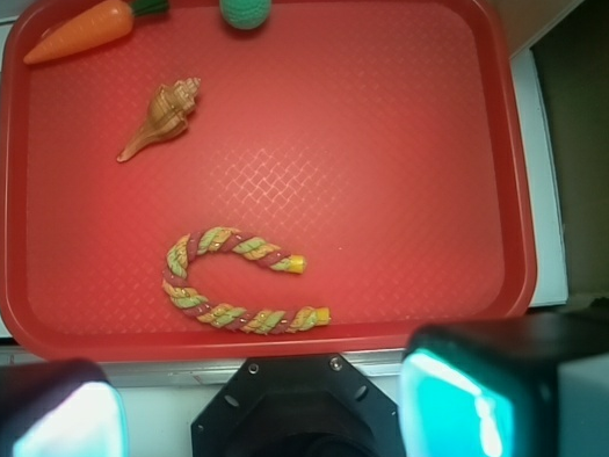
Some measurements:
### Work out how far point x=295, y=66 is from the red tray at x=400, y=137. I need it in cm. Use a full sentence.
distance from point x=295, y=66 to the red tray at x=400, y=137 is roughly 9.9 cm

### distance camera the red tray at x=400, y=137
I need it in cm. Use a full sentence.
As far as I can tell, the red tray at x=400, y=137 is 30.5 cm from the camera.

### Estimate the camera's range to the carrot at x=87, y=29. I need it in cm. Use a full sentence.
In this image, the depth of the carrot at x=87, y=29 is roughly 27.2 cm.

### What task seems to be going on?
The gripper seems to be positioned over a tray of small objects, perhaps to pick one up.

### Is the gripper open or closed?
The gripper is open, with its two fingers spread wide apart.

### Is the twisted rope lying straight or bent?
Bent into a U shape

